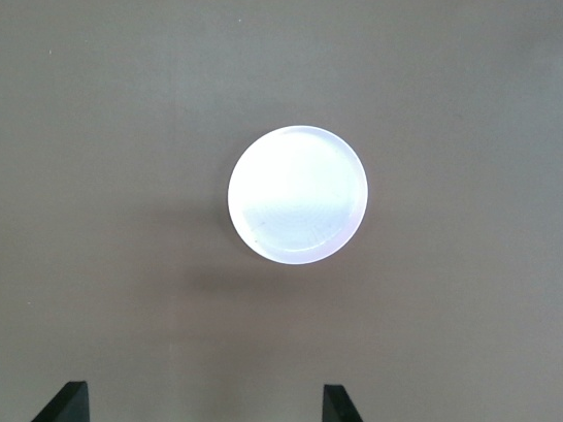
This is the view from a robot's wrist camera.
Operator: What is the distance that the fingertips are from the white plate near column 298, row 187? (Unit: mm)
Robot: 412
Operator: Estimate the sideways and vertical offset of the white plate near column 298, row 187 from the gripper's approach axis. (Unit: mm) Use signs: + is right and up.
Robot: (99, 98)
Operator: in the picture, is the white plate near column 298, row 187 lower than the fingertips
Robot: no
